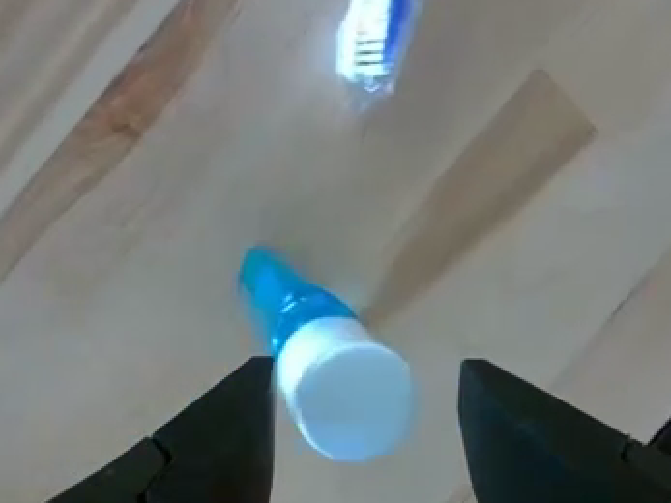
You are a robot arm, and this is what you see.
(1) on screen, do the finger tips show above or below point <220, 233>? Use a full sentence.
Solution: The finger tips appear below point <220, 233> in the picture.
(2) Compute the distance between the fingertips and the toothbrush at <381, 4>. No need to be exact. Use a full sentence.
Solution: The distance separating the toothbrush at <381, 4> from the fingertips is 6 in.
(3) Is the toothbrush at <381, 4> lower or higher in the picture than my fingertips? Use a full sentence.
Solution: In the picture, the toothbrush at <381, 4> appears higher than the fingertips.
